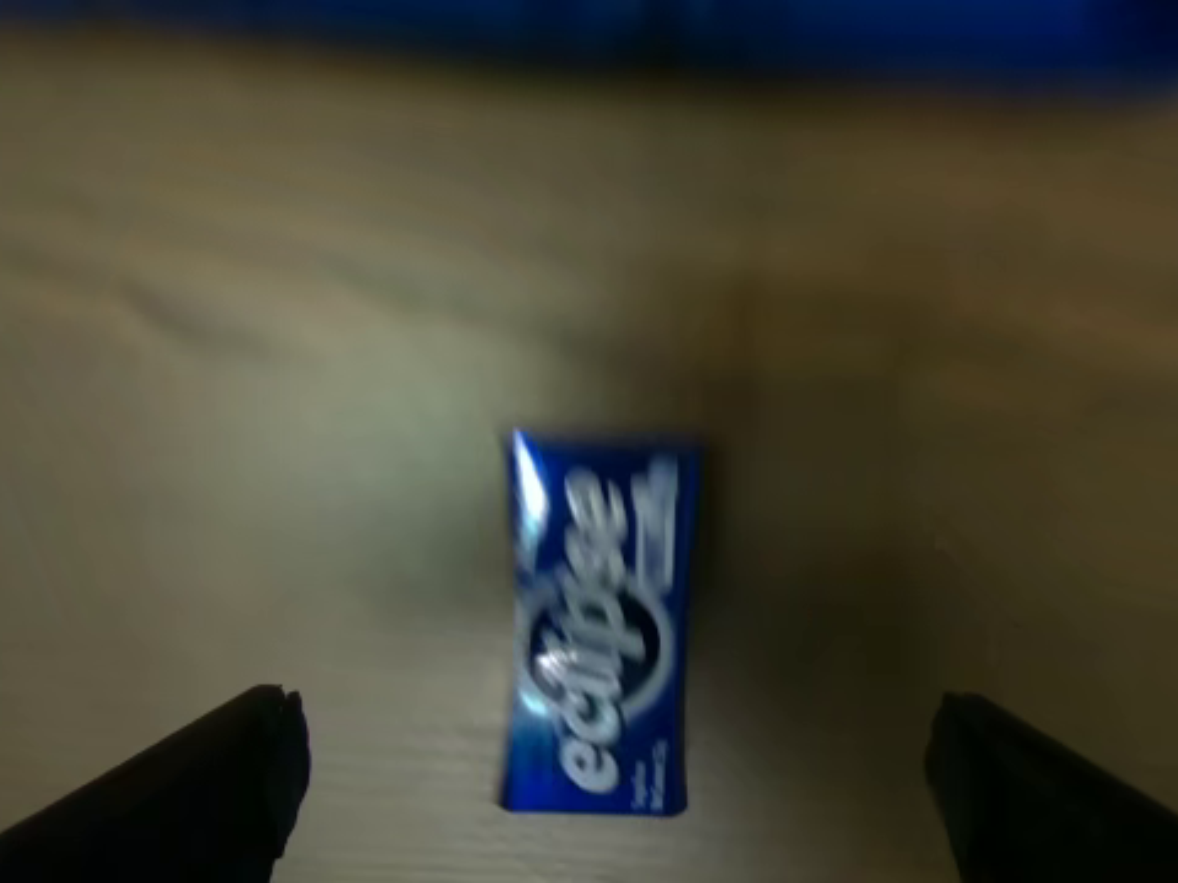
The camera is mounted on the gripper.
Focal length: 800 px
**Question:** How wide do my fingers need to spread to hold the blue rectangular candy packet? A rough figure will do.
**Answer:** 42 millimetres

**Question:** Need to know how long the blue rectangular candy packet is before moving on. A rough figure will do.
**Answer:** 93 millimetres

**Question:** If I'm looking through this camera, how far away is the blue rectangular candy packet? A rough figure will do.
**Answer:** 196 millimetres

